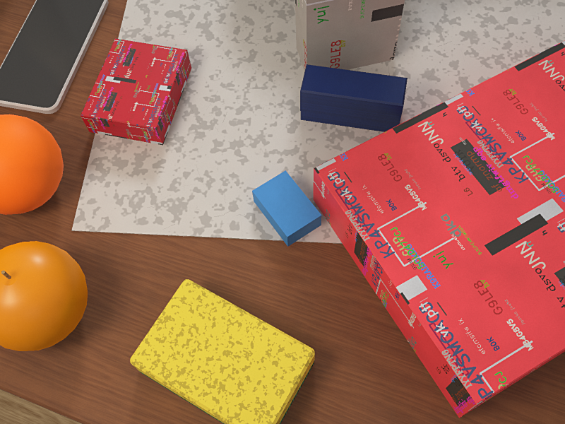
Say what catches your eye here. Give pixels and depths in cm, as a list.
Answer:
- block [352,98]: 52.5 cm
- sponge [223,358]: 44.5 cm
- box [137,91]: 55.5 cm

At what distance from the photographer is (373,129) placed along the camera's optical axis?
1.829 feet

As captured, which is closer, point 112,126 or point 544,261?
point 544,261

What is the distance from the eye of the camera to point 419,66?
591 mm

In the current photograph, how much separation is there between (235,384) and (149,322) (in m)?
0.094

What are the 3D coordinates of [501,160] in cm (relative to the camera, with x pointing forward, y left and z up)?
(48.0, -16.7, 4.0)

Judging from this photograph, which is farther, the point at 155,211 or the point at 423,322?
the point at 155,211

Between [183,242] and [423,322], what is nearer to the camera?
[423,322]

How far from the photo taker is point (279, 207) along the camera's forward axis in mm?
507

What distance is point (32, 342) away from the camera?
0.438 m

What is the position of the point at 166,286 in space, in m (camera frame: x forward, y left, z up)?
(0.501, 0.093, -0.059)

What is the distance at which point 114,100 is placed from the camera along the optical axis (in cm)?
55.2

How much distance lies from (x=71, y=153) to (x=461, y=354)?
0.370m

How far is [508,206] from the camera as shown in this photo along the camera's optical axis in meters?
0.461

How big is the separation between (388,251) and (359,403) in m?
0.112

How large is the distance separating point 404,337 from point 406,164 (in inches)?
5.18

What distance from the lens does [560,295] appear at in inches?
16.90

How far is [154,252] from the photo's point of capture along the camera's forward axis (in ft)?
1.690
